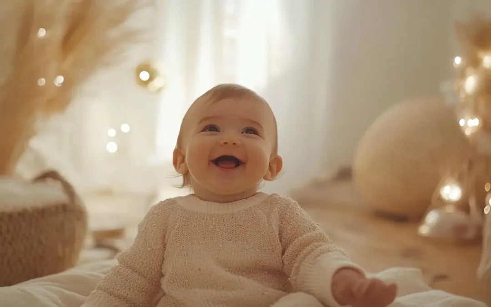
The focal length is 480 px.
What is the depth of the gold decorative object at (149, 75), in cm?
178.6
